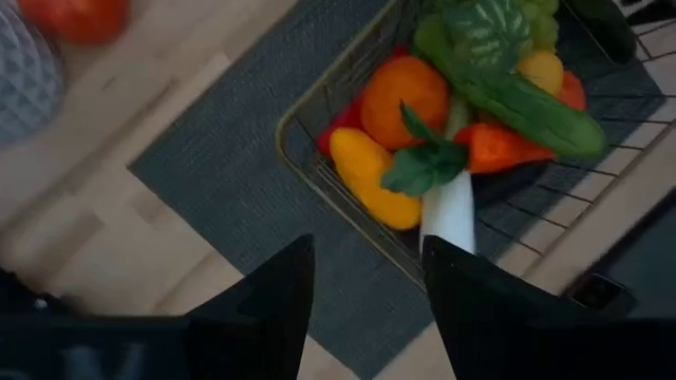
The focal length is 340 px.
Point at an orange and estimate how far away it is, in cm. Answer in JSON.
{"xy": [415, 94], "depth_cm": 26.4}
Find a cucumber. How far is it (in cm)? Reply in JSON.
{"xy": [528, 106], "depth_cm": 23.3}
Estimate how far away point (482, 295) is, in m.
0.07
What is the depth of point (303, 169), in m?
0.36
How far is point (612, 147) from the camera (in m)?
0.40
